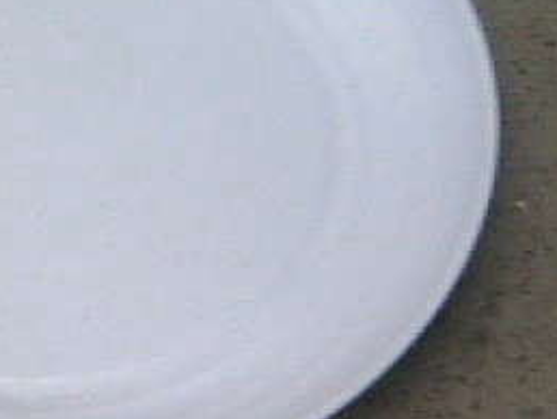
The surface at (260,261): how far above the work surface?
~0 millimetres.

